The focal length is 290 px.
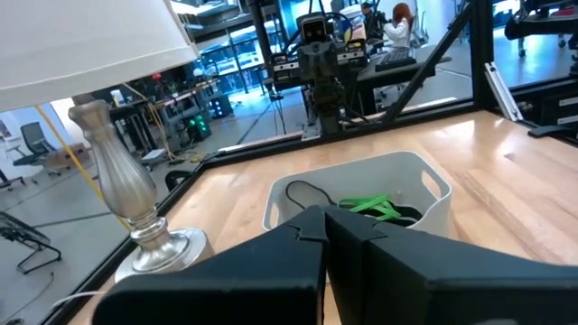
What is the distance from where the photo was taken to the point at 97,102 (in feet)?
1.053

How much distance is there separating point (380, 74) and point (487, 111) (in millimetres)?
543

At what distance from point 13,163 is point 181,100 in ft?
7.268

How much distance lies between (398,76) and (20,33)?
3.666 feet

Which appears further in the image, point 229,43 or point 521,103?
point 229,43

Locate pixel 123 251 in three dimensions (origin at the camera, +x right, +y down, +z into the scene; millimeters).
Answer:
(-271, 138, 467)

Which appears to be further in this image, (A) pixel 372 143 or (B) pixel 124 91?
(B) pixel 124 91

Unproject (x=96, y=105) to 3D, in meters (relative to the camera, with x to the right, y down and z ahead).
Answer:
(-0.214, -0.067, 0.318)

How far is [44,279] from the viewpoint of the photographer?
201.1cm

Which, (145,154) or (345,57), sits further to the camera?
(145,154)

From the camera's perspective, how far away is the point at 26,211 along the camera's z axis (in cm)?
345.1

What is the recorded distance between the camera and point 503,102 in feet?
1.950

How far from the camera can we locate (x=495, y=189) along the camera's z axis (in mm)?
387

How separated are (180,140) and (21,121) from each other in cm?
203.8

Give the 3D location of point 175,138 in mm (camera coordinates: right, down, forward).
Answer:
(-1513, -355, 3817)

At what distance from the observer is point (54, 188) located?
4067 mm

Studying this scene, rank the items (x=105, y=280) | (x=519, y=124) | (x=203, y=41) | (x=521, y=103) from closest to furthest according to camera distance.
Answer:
(x=105, y=280), (x=519, y=124), (x=521, y=103), (x=203, y=41)

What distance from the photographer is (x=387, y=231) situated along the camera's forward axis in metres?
0.076

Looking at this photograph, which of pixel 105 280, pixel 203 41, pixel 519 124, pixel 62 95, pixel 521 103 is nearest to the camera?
pixel 62 95

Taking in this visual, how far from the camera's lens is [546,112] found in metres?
0.647

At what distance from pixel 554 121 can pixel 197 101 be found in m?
4.046

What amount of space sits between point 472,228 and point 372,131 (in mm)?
405

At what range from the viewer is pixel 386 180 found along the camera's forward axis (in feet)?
1.304
